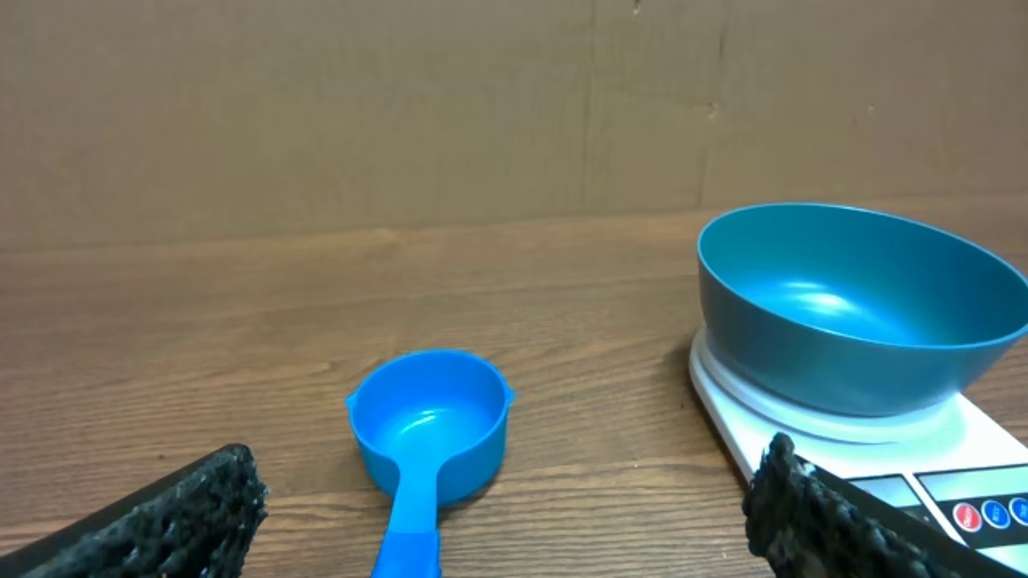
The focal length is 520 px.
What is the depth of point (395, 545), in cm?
21.3
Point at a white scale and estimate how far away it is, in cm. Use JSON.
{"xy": [934, 458], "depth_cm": 27.9}
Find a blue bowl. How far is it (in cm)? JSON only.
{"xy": [864, 312], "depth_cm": 35.6}
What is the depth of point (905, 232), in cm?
33.8
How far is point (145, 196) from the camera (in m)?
0.569
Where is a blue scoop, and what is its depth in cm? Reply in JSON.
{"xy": [429, 402], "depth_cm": 33.2}
